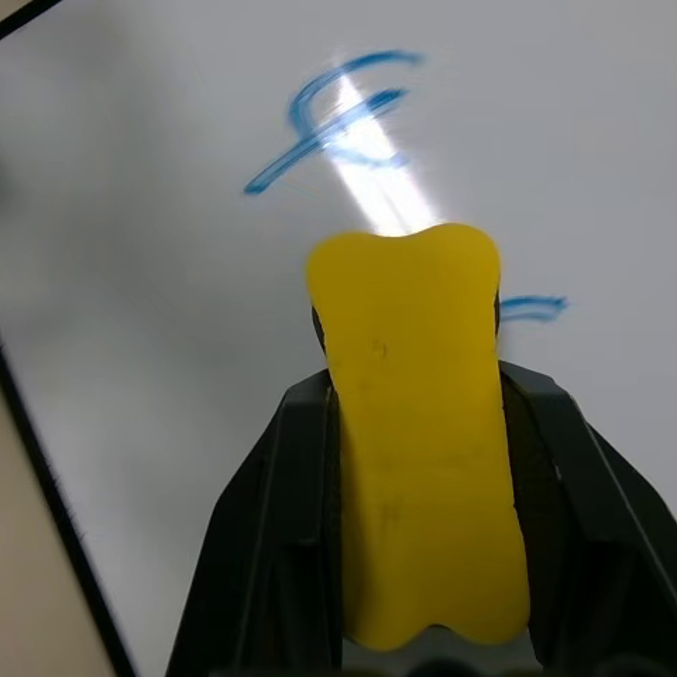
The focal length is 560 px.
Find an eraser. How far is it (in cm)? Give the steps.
Pixel: (418, 423)
Edges: (400, 237), (434, 623)
Size in the image = √((434 − 400)² + (623 − 237)²) = 387 px
True size ≈ 6.0 cm
Distance = focal length × true size ÷ size in the image = 560 × 6.0 ÷ 387 = 8.7 cm
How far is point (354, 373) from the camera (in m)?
0.086
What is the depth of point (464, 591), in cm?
7.5
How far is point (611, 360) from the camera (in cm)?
11.4
